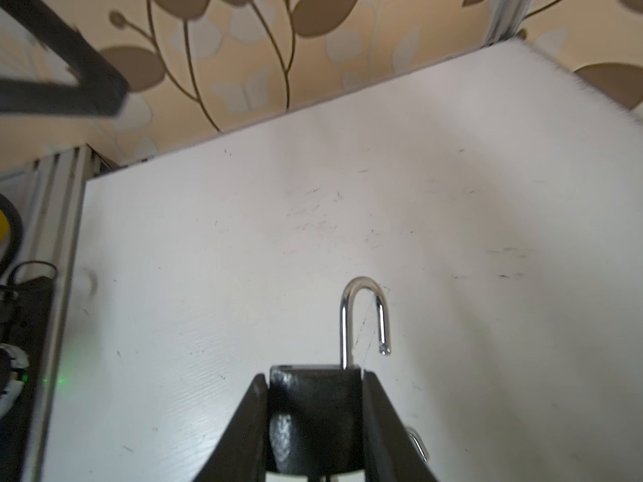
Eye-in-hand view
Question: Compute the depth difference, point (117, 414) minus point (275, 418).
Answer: ~14.7 cm.

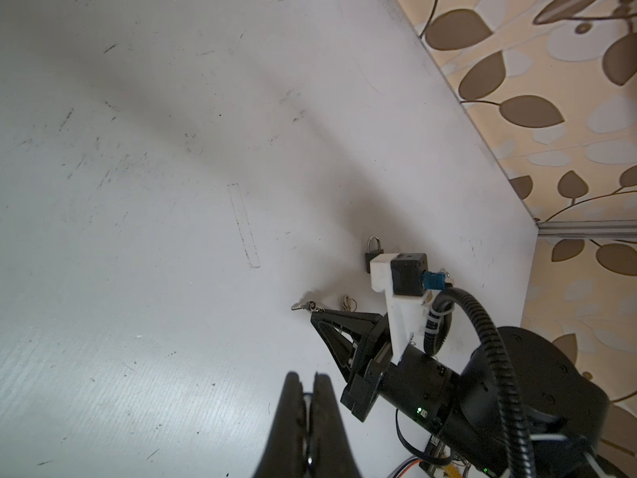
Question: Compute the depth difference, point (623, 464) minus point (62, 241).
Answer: ~36.2 cm.

